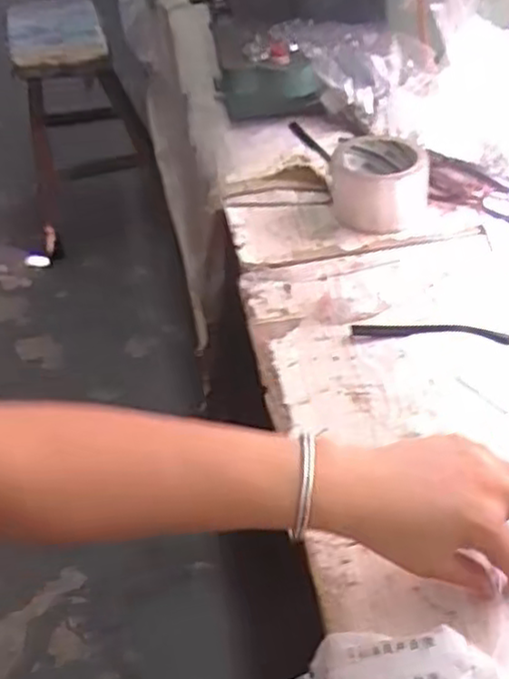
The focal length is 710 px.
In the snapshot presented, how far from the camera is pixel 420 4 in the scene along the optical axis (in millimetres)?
974

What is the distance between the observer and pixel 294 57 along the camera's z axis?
1.033m

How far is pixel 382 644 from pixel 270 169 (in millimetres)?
657

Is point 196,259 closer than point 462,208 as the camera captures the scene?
No

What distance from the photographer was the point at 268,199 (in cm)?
90.2

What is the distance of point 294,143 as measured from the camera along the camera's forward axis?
100.6 cm

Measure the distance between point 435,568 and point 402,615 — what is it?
0.058m

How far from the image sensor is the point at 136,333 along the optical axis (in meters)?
2.371

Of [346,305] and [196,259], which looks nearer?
[346,305]

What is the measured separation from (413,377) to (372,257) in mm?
190

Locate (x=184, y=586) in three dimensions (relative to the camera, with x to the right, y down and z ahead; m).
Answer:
(-0.159, 0.569, 1.604)

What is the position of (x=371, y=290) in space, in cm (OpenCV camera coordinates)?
(12.0, -4.5, 72.6)

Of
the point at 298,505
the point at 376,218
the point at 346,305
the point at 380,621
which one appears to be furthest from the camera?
the point at 376,218

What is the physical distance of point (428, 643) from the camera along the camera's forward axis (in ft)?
1.260

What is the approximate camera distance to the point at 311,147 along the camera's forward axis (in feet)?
3.312

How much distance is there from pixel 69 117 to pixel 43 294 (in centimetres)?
65.0

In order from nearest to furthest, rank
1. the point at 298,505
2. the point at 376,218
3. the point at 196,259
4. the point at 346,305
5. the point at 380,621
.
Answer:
the point at 298,505, the point at 380,621, the point at 346,305, the point at 376,218, the point at 196,259

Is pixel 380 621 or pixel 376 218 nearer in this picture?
pixel 380 621

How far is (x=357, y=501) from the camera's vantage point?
39.7 centimetres

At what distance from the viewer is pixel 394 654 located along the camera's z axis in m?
0.392

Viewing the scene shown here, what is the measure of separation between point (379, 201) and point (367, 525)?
18.82 inches

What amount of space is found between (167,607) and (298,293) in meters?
1.065

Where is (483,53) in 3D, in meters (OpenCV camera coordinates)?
(0.289, -0.343, 0.937)
